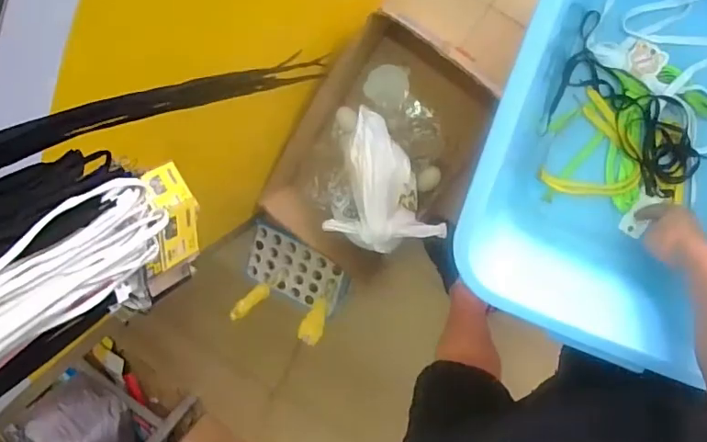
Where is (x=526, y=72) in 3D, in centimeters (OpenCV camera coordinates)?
(13.9, -13.0, 45.1)

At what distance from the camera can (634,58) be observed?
2.012 ft

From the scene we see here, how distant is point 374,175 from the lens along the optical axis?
110.8cm

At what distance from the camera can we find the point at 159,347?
1.87m

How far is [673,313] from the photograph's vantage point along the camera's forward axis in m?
0.55

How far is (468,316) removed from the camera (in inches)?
44.75

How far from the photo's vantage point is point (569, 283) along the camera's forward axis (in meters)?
0.61

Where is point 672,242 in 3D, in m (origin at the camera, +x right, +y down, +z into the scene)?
(0.340, 0.013, 0.538)

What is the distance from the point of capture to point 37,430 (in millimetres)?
1661

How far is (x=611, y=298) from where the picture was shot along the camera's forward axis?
0.58 m

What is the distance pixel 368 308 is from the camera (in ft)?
4.57
